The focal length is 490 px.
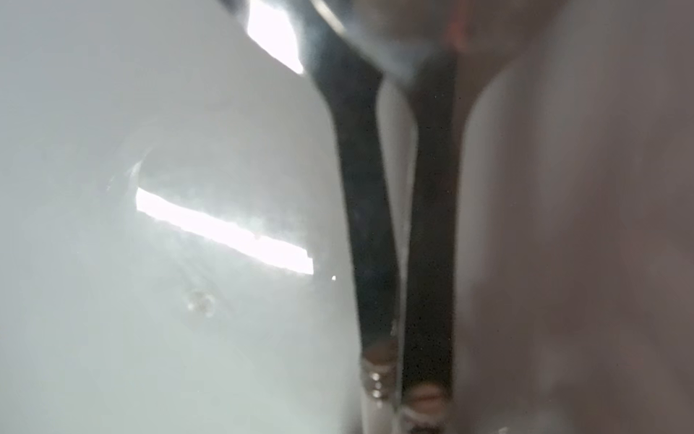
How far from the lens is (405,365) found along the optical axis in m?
0.07

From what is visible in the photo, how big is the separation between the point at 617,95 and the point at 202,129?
55mm

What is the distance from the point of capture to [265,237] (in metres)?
0.08

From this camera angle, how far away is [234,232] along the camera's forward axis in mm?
78

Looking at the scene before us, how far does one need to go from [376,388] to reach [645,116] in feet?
0.18

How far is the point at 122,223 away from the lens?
80mm

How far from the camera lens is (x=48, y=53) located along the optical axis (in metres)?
0.07

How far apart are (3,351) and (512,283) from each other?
0.306 ft

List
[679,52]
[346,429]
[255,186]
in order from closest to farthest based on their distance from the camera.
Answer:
[679,52], [255,186], [346,429]

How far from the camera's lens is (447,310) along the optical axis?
7.4 cm

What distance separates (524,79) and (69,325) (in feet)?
0.28

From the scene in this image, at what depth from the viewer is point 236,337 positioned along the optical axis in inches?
3.47

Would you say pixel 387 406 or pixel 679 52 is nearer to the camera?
pixel 679 52

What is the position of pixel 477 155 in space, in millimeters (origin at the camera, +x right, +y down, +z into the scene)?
(18, -8, 65)

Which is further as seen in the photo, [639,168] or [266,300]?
[266,300]

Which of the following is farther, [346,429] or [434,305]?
[346,429]

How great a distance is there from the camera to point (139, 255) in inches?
3.23

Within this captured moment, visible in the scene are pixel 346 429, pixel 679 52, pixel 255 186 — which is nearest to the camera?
pixel 679 52

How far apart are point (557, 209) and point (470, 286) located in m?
0.02

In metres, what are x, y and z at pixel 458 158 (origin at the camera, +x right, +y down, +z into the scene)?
(0.015, -0.007, 0.065)

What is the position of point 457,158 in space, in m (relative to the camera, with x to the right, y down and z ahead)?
(0.015, -0.007, 0.065)

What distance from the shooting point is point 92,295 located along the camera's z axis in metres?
0.09
